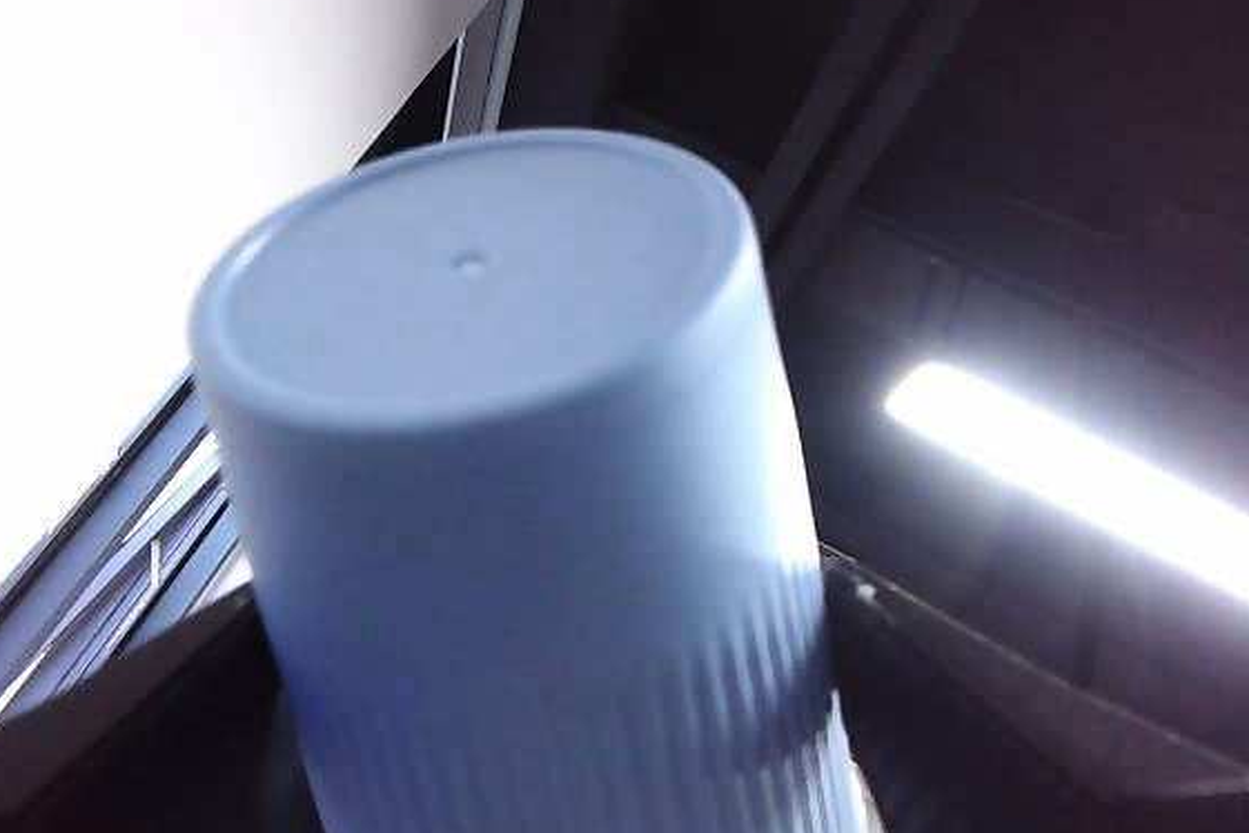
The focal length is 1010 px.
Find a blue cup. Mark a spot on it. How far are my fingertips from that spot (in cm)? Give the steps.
Where the fingertips would meet: at (554, 597), depth ≈ 13.3 cm
Blue cup: at (490, 379), depth ≈ 8.9 cm
Ahead = object depth − fingertip depth = 8.9 − 13.3 = -4.4 cm
Right of the fingertips ≈ -0.6 cm
Down from the fingertips ≈ -2.8 cm
Total distance = √(ahead² + right² + down²) = √((-4.4)² + (-0.6)² + (-2.8)²) = 5.2 cm
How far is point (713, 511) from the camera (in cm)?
9.6
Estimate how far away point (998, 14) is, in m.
1.757
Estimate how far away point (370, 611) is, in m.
0.094
